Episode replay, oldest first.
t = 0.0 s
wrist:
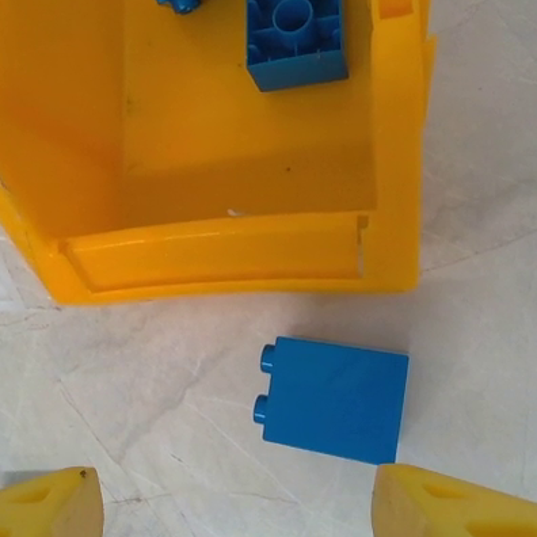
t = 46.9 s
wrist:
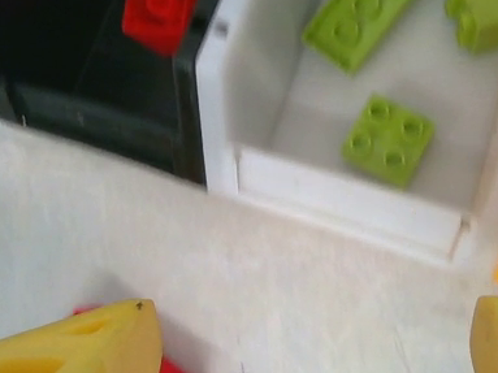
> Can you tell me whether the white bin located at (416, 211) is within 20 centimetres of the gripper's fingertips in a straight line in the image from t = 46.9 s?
Yes.
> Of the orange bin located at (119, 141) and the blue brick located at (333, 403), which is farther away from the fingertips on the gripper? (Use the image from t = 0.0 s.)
The orange bin.
